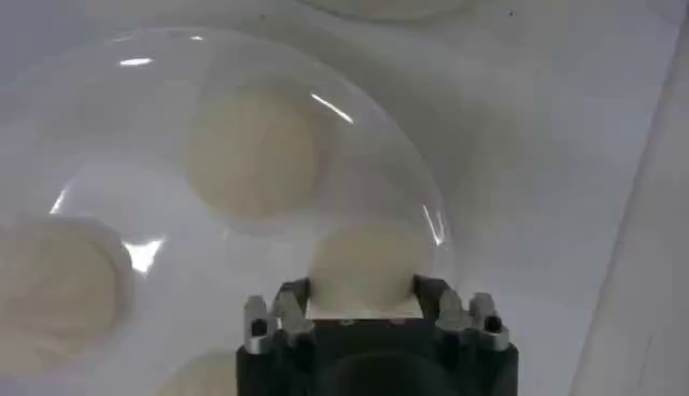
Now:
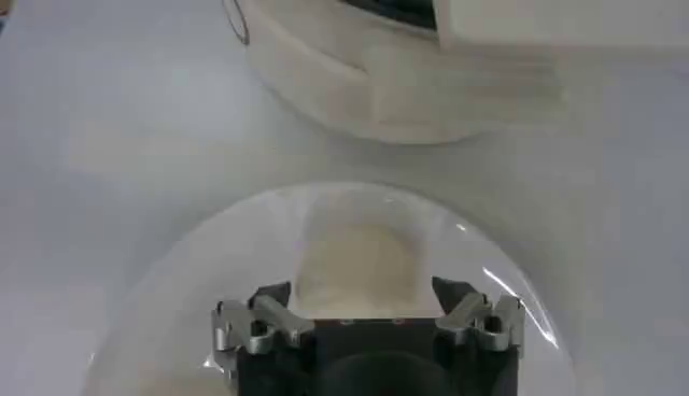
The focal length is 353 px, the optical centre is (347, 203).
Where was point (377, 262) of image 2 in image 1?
[278, 135]
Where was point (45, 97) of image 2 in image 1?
out of view
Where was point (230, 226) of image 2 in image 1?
[107, 60]
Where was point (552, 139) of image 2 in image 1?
[502, 42]
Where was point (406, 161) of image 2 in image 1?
[335, 32]
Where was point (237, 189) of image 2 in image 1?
[127, 23]
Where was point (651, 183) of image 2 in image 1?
[585, 112]
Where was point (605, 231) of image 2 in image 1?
[526, 152]
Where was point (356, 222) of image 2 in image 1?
[261, 85]
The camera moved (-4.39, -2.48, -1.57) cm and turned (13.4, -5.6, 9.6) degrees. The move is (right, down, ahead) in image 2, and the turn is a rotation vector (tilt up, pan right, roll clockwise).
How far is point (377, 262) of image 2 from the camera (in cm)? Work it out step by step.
Match in image 1: (278, 135)
Lens distortion: small
With the camera's turn undone = (278, 135) rotated by (-13.4, 5.6, -9.6) degrees = (311, 228)
Parallax in x = 311 - 377 = -66 px
Pixels from centre = 311 - 347 = -36 px
Depth = (focal length × move right - pixels from centre × move ahead) / parallax = (353 × (-4.39) - (-36) × (-1.57)) / (-66) = (-1549.67 - 56.52) / (-66) = -1606.19 / (-66) = 24.3 cm
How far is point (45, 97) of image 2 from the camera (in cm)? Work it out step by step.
Match in image 1: out of view, so can't triangulate
Estimated depth ≈ 26.1 cm
